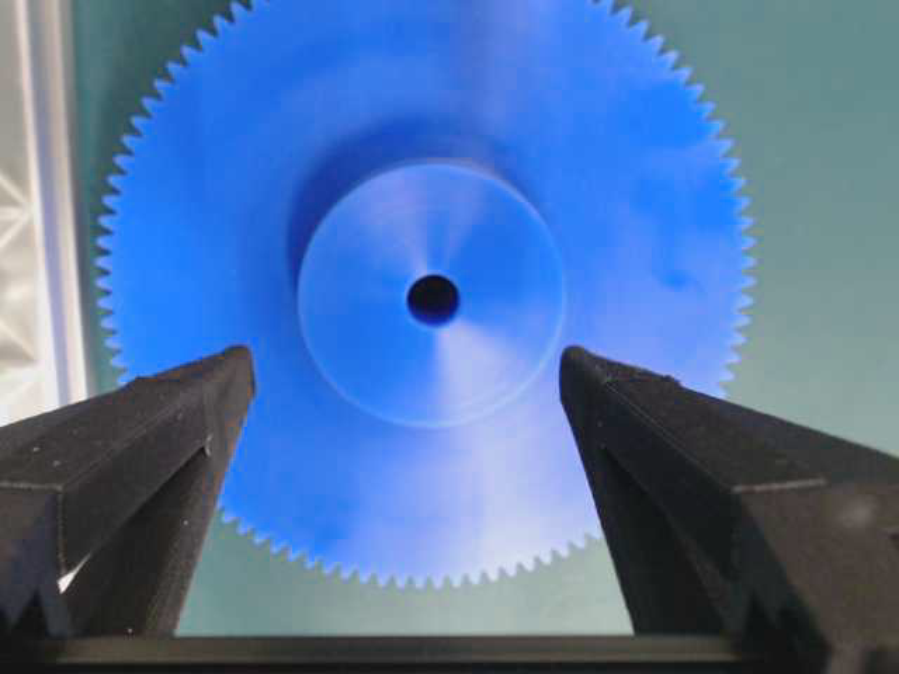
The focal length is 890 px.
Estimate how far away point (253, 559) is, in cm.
23.7
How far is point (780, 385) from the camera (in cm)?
22.9
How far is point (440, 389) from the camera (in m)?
0.205
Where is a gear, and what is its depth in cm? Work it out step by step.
Position in the image: (423, 295)
Edges: (110, 291), (742, 291)
Size in pixels = 742 - 110 = 632 px
Physical size ≈ 14.9 cm
Distance = focal length × physical size / size in pixels = 890 × 14.9 / 632 = 21.0 cm
